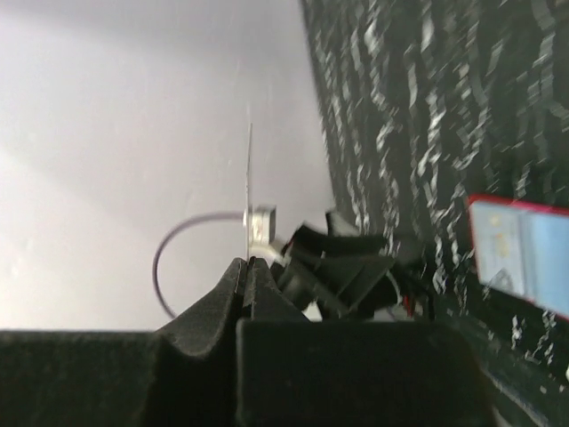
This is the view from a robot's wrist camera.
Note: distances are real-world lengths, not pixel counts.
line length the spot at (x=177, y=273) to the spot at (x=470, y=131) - 68.8 cm.
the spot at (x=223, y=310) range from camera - 8.8 cm.
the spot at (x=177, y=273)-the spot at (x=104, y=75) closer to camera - The spot at (x=104, y=75).
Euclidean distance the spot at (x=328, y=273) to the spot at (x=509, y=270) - 18.7 cm.
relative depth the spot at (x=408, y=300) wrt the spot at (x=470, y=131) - 24.5 cm.
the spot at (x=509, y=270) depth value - 40.2 cm.
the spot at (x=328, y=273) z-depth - 45.4 cm.
